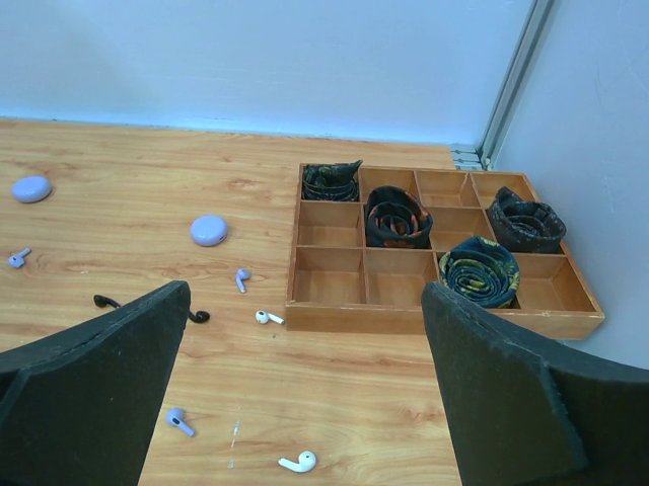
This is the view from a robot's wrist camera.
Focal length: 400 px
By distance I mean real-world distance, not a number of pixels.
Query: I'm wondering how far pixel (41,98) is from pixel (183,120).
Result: 0.271 metres
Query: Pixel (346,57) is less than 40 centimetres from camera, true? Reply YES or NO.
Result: NO
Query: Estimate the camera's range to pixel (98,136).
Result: 0.718 metres
